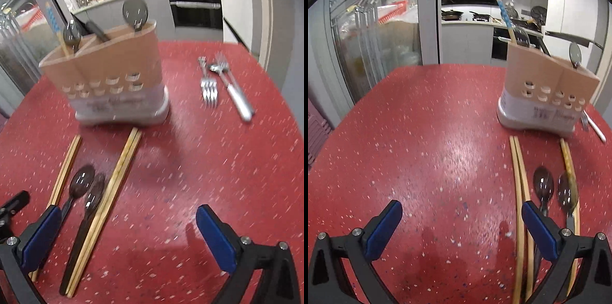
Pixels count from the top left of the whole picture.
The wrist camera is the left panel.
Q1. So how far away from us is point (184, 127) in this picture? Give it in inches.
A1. It's about 8.7 in away.

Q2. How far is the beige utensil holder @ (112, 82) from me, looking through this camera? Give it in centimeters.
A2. About 17.3 cm from the camera.

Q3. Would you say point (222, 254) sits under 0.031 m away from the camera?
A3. Nope

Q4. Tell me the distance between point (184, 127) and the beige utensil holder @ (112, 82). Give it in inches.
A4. roughly 4.5 in

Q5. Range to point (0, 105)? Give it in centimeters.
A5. It's roughly 85.2 cm from the lens.

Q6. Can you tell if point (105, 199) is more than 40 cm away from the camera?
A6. Nope

